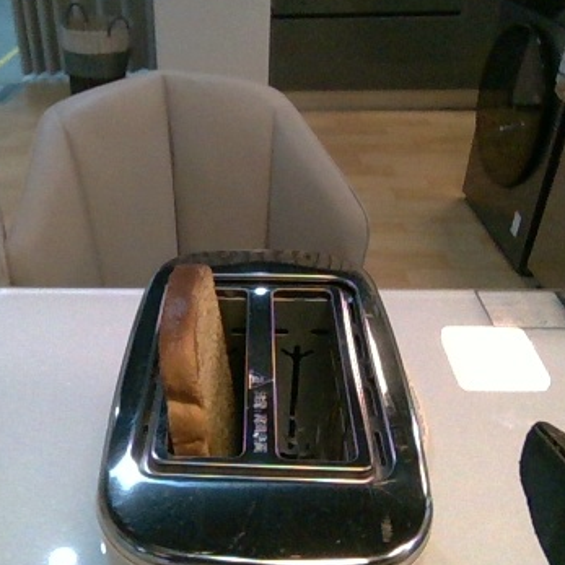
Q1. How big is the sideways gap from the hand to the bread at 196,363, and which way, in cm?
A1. 1.0 centimeters left.

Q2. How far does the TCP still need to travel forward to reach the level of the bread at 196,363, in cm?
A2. 17.8 centimeters.

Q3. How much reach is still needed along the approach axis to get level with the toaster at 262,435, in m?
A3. 0.162 meters.

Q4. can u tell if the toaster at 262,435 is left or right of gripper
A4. Right.

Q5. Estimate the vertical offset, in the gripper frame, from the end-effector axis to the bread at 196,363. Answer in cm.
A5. 11.5 centimeters down.

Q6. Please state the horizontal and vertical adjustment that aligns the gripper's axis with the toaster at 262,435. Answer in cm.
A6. 2.2 centimeters right and 14.6 centimeters down.

